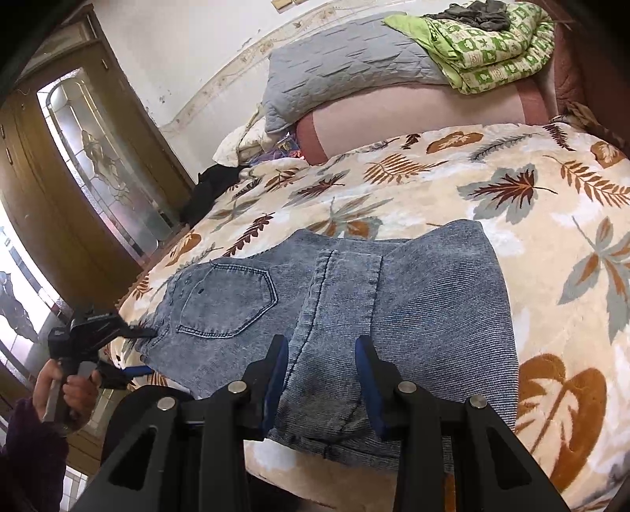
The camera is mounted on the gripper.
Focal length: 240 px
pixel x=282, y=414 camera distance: 15 centimetres
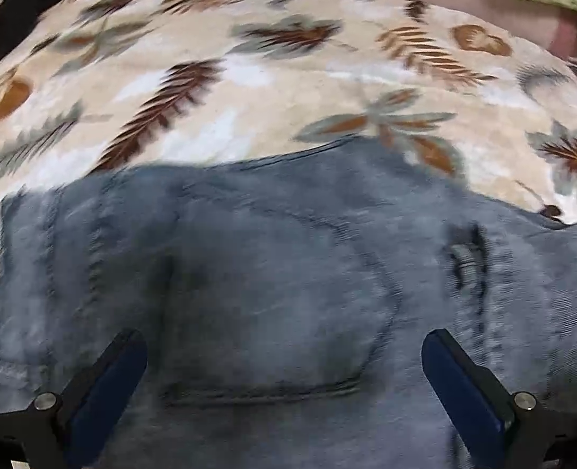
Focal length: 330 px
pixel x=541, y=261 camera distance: 20 centimetres
